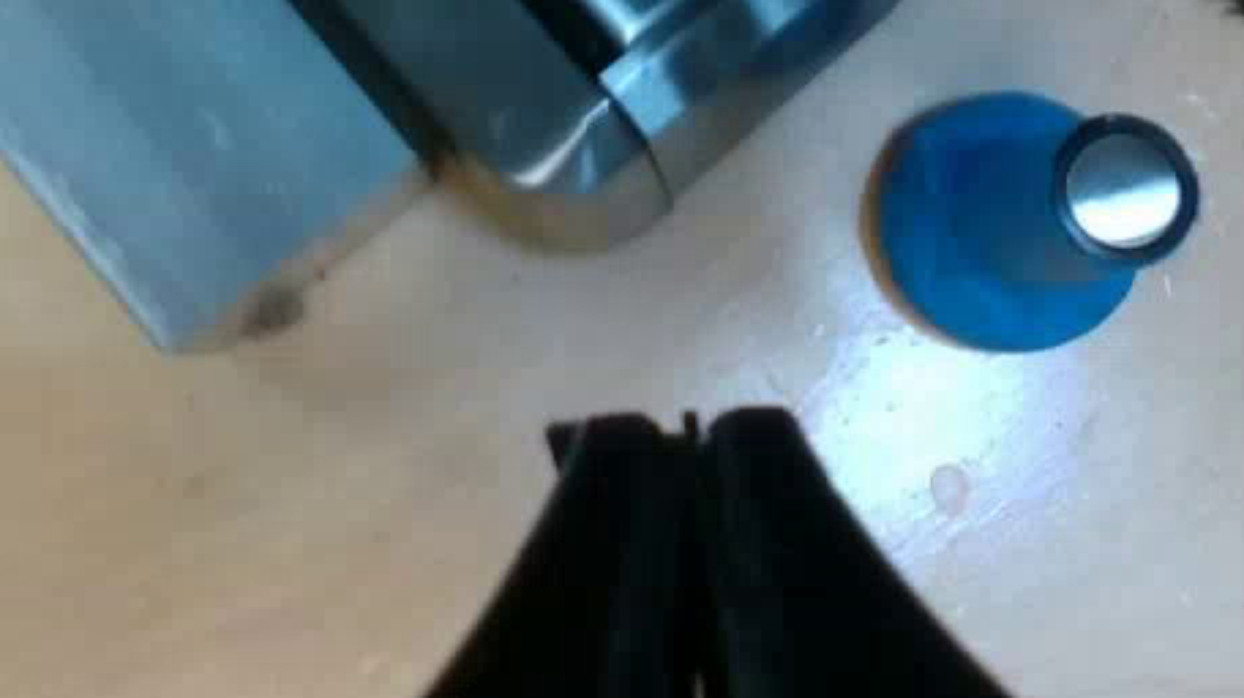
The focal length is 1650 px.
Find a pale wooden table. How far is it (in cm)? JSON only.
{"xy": [107, 543], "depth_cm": 31.0}
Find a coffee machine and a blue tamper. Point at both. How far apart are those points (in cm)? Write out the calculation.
Coffee machine: pixel (571, 148), depth: about 27.0 cm
Blue tamper: pixel (1013, 230), depth: about 28.0 cm
Gap across the image: about 7.5 cm
Depth gap = 28.0 - 27.0 = 1.0 cm
Straight-line distance = sqrt(gap across the image^2 + depth gap^2) = sqrt(7.5^2 + 1.0^2) = 7.6 cm
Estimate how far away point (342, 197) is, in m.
0.269
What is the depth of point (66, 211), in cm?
26.6
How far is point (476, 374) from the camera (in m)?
0.318
